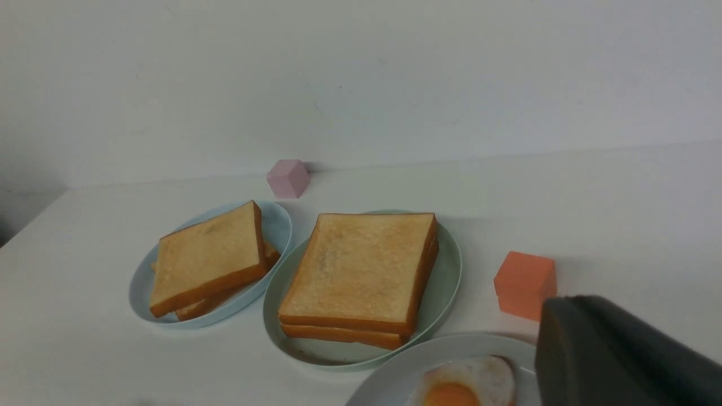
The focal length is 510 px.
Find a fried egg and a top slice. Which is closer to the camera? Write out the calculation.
Fried egg: pixel (472, 381), depth: about 35.9 cm
Top slice: pixel (211, 260), depth: about 52.4 cm
Compare the depths: 35.9 < 52.4
Closer to the camera: fried egg
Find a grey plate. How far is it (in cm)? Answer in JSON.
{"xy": [387, 387], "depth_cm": 37.9}
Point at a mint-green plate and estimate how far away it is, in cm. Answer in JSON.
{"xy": [331, 356], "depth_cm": 42.5}
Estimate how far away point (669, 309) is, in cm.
37.1
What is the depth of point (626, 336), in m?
0.092
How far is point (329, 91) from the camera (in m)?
0.594
